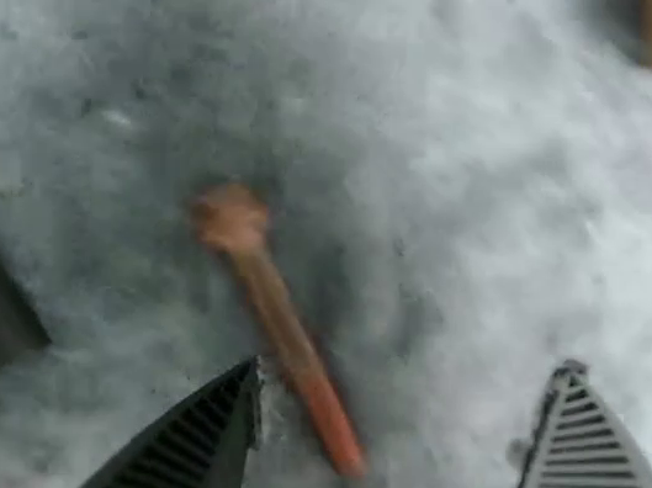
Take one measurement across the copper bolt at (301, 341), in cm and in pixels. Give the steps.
True size ~ 6.9 cm
Opposite edges: (212, 189), (357, 436)
Size in pixels = sqrt((357 - 212)**2 + (436 - 189)**2) = 286 px
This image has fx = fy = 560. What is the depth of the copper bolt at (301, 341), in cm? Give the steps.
Distance = focal length * true size / size in pixels = 560 * 6.9 / 286 = 13.5 cm
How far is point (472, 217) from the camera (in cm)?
13.9
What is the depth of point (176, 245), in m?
0.128
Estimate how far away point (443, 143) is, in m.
0.136
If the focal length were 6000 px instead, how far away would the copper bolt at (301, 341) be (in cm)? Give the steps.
Distance = focal length * true size / size in pixels = 6000 * 6.9 / 286 = 144.8 cm
